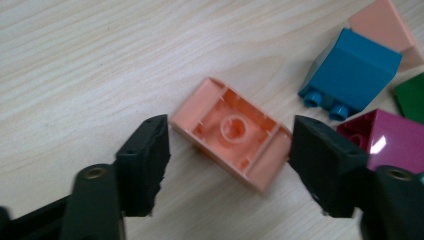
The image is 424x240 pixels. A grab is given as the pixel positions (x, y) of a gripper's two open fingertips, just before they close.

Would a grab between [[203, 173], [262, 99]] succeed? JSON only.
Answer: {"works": true}

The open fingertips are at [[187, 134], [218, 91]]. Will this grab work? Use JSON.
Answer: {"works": false, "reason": "too_narrow"}

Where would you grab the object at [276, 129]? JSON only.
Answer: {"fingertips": [[199, 176], [261, 94]]}

